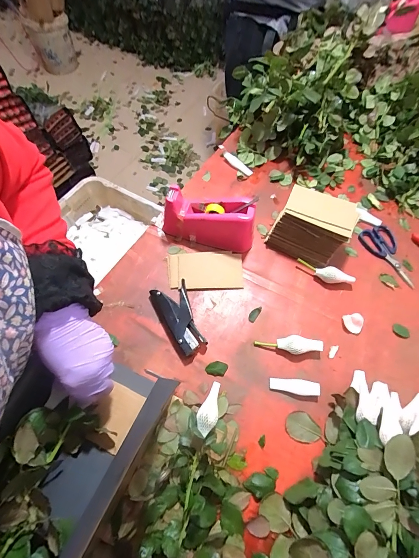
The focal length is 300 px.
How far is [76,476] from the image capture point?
14.88 inches

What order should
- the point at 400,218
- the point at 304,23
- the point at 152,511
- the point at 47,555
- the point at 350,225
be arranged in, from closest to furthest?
the point at 47,555
the point at 152,511
the point at 350,225
the point at 400,218
the point at 304,23

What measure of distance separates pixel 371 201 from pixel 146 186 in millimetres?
1324

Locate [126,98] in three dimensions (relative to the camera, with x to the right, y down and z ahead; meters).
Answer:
(-0.576, -1.255, 2.079)

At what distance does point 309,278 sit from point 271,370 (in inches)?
8.78

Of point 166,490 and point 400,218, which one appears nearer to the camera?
point 166,490

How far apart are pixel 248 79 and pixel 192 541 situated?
107.0 centimetres

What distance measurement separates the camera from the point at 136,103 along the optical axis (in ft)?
6.779

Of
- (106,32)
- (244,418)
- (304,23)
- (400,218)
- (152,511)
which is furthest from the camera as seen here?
(106,32)

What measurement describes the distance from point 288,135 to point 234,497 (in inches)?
32.42

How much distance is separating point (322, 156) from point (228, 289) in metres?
0.476

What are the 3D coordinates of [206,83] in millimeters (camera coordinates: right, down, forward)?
(-21, -1452, 2213)

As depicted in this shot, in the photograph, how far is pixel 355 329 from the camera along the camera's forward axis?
58.5 centimetres

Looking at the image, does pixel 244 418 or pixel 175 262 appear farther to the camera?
pixel 175 262

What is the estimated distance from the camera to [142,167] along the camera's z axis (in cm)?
184.2

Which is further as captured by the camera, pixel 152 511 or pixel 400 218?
pixel 400 218

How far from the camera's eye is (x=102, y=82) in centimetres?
206.8

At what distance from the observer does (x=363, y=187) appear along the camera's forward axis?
2.549ft

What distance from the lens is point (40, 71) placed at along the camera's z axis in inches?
81.93

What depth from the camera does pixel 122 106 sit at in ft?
6.704

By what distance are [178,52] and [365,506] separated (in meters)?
2.646

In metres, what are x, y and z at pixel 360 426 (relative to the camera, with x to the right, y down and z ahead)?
(0.234, 0.230, 0.453)

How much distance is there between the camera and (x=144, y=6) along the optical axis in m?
1.945
